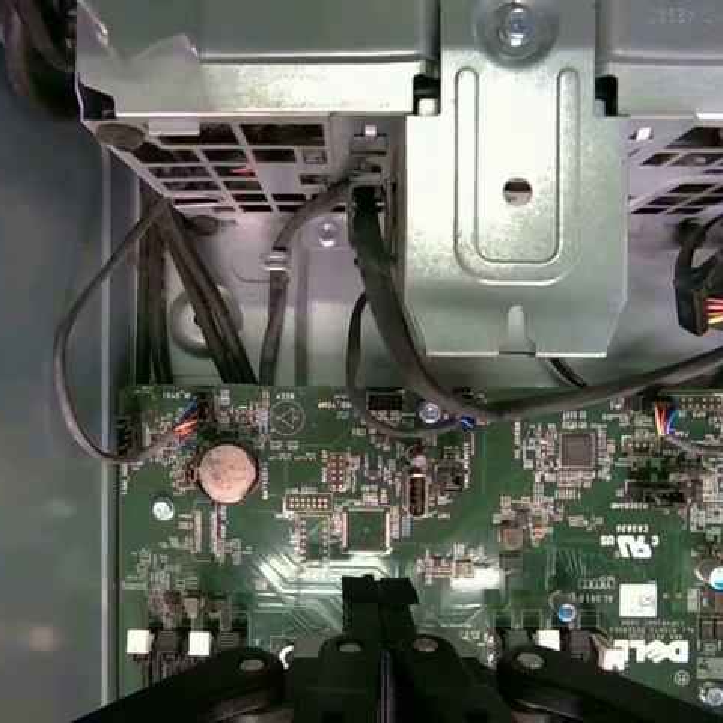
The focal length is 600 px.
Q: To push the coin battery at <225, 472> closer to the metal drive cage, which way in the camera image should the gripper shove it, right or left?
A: right
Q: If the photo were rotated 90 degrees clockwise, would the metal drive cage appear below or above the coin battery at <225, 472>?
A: below
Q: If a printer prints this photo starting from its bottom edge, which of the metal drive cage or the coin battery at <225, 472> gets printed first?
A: the coin battery
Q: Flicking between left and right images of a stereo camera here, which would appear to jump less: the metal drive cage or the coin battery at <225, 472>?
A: the coin battery
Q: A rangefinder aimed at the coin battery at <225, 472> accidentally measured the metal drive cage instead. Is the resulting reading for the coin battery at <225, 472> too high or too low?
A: too low
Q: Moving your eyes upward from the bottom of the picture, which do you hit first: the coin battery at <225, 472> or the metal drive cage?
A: the coin battery
